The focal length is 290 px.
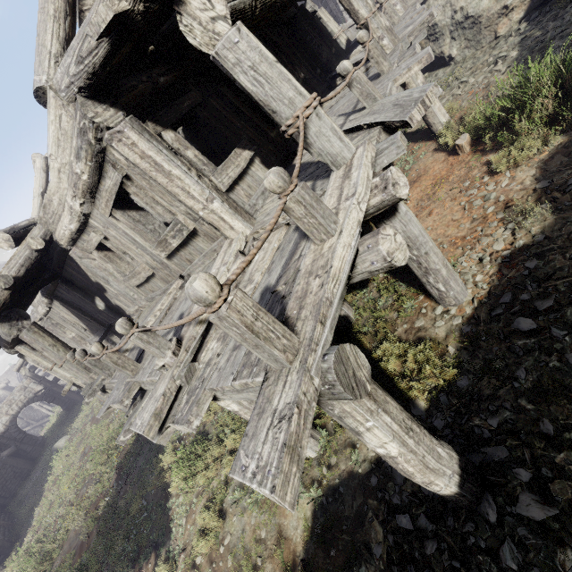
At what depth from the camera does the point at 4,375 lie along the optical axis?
51.8m

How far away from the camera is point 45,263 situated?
836 centimetres

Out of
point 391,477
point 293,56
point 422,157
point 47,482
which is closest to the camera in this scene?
point 391,477

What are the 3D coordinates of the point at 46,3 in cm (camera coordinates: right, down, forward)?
(-339, -399, 404)

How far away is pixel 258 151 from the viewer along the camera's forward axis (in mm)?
5613

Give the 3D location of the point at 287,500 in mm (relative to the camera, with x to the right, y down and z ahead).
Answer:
(6, 992, 1319)

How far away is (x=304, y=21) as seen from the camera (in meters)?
8.92

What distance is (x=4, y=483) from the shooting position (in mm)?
22203

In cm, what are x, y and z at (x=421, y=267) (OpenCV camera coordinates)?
(178, -24, 375)

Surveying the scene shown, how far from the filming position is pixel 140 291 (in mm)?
7727

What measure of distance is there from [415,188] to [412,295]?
2976 mm

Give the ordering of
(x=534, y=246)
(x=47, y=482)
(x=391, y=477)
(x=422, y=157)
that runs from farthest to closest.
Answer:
(x=47, y=482) > (x=422, y=157) > (x=534, y=246) > (x=391, y=477)

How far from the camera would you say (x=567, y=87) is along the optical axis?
169 inches

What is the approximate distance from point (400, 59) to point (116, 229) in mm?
6090

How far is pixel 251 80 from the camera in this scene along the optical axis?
9.27 ft

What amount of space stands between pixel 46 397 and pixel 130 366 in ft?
104

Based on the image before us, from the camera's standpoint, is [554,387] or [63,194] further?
[63,194]

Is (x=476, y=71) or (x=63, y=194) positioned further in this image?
(x=476, y=71)

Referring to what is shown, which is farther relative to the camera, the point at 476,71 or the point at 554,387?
the point at 476,71

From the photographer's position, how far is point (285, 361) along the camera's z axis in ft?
5.78

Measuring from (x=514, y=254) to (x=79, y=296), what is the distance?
10975 millimetres

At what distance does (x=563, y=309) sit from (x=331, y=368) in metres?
3.11

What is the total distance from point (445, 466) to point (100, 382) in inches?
249
